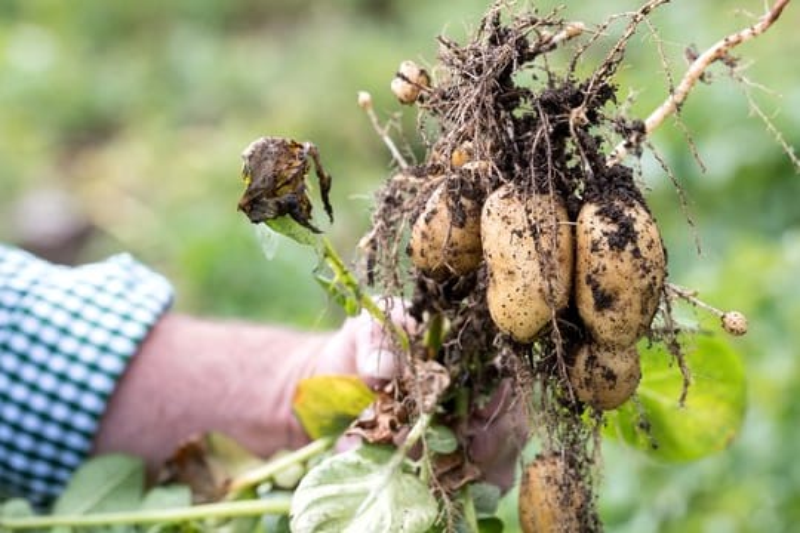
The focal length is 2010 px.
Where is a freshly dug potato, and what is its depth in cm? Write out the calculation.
Position in the image: (526, 259)
Edges: (517, 193), (528, 341)
Size in pixels = sqrt((528 - 517)^2 + (341 - 193)^2) = 148 px
Real size: about 6.7 cm
Depth = focal length * real size / size in pixels = 2010 * 6.7 / 148 = 91.0 cm
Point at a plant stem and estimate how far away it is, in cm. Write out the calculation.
Position in the image: (360, 293)
Edges: (320, 239), (408, 350)
Size in pixels = sqrt((408 - 320)^2 + (350 - 239)^2) = 142 px
Real size: about 7.1 cm
Depth = focal length * real size / size in pixels = 2010 * 7.1 / 142 = 100.5 cm
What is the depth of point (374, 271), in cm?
101.1
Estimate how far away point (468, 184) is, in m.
0.940
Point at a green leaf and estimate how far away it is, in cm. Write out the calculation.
Position in the image: (700, 406)
Edges: (628, 443), (740, 360)
Size in pixels = sqrt((740 - 628)^2 + (443 - 360)^2) = 139 px
Real size: about 7.5 cm
Depth = focal length * real size / size in pixels = 2010 * 7.5 / 139 = 108.5 cm
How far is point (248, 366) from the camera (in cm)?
131.5
